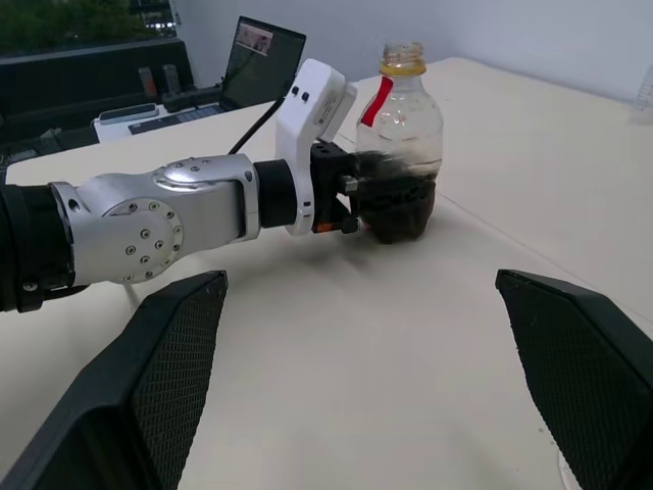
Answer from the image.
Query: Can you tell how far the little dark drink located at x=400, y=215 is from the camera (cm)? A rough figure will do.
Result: 34
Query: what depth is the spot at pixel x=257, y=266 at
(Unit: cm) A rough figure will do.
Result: 34
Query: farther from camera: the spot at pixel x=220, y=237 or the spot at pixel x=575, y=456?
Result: spot at pixel x=220, y=237
